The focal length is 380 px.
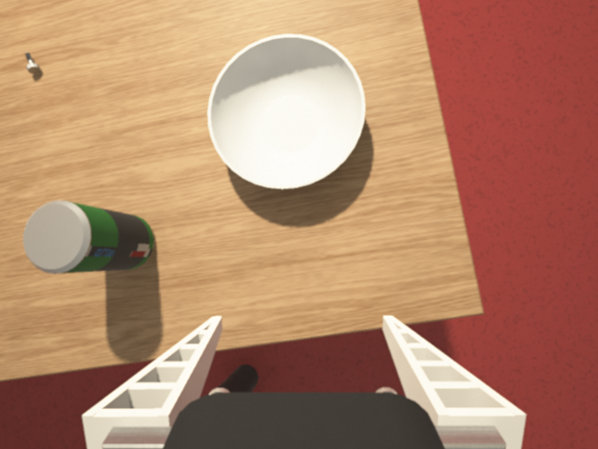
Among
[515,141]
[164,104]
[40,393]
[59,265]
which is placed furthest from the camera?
[40,393]

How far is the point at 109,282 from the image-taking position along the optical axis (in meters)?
0.456

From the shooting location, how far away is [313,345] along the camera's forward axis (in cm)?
131.3

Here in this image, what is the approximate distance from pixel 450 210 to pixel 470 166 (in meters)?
0.999

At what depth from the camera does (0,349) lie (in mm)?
465

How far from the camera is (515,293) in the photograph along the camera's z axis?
125.0cm

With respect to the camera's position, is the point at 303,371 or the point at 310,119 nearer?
the point at 310,119

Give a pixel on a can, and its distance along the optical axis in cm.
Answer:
[86, 239], 33.5 cm

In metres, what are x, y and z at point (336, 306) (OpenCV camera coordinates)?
(0.041, 0.091, 0.421)

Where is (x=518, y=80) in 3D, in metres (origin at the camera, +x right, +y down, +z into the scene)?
(0.757, -0.496, 1.310)

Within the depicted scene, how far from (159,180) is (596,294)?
4.543 ft

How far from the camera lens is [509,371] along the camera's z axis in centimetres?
123.2

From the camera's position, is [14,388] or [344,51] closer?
[344,51]

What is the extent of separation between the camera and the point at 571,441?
3.912 ft

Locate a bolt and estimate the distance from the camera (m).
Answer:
(31, 65), 0.480 m

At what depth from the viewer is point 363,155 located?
1.420ft

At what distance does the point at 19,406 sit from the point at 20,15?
1488 millimetres

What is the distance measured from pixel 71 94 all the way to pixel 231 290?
0.326 m

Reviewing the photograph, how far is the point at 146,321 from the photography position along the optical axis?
44.6 cm

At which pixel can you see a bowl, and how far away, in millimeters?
(286,111), 444 millimeters
